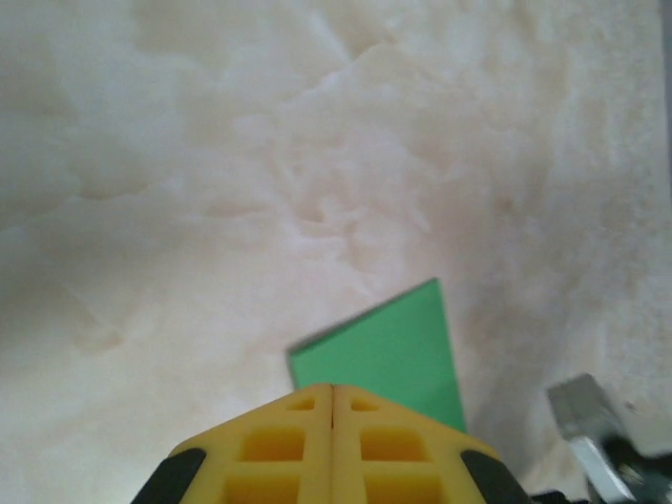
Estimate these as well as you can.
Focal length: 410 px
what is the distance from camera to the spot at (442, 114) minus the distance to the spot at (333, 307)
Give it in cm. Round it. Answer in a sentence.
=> Along the optical axis, the spot at (442, 114) is offset behind the spot at (333, 307) by 5 cm.
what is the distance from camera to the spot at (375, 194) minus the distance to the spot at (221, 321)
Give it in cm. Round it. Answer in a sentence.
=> Along the optical axis, the spot at (375, 194) is offset behind the spot at (221, 321) by 5 cm.
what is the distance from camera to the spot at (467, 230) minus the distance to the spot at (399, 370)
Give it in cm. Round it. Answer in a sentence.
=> Along the optical axis, the spot at (467, 230) is offset behind the spot at (399, 370) by 4 cm.
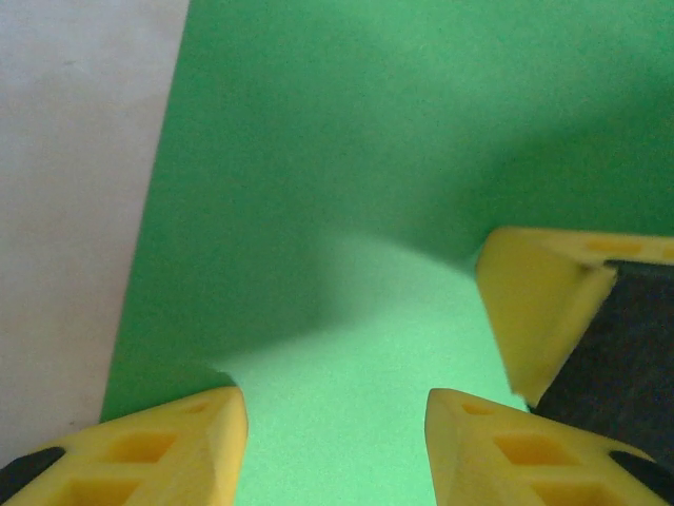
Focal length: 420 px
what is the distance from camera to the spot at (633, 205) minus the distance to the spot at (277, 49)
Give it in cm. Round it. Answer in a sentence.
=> Along the optical axis, the spot at (633, 205) is offset behind the spot at (277, 49) by 5 cm.
